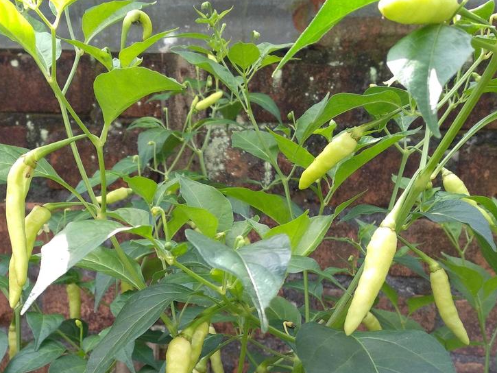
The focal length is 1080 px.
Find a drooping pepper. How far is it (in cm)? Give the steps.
Location: (372, 273)
Opposite edges: (349, 334), (393, 217)
Size in the image = √((393 − 349)² + (334 − 217)²) = 125 px
Actual size ≈ 5.3 cm
Depth = focal length × actual size / size in the image = 1080 × 5.3 / 125 = 45.8 cm
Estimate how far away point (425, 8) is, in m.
0.412
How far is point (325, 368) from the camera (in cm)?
46.9
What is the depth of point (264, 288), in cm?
42.8
